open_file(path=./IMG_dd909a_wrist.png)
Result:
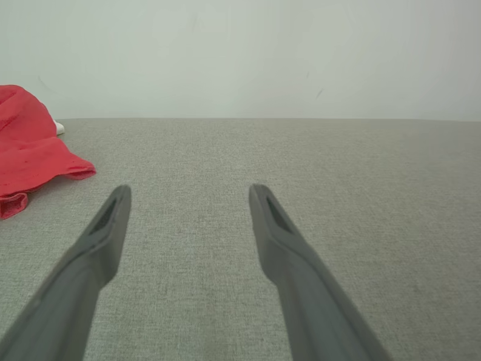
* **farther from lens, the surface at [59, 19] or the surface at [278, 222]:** The surface at [59, 19]
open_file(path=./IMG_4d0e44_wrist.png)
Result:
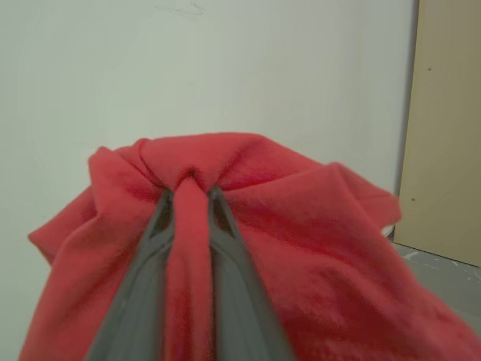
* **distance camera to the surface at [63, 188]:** 337 mm
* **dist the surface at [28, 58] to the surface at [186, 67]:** 212 mm
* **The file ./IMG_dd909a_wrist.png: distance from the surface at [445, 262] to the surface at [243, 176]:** 179 mm
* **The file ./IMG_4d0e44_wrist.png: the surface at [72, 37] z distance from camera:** 314 mm
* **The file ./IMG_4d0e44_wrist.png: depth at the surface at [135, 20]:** 365 mm
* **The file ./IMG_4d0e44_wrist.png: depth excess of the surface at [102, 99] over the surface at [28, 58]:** 64 mm
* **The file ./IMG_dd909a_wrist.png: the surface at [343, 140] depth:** 413 mm
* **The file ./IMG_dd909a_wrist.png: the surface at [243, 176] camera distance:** 309 mm
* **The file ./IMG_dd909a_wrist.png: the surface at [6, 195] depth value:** 225 mm
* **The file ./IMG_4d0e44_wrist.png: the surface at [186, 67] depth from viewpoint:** 430 mm
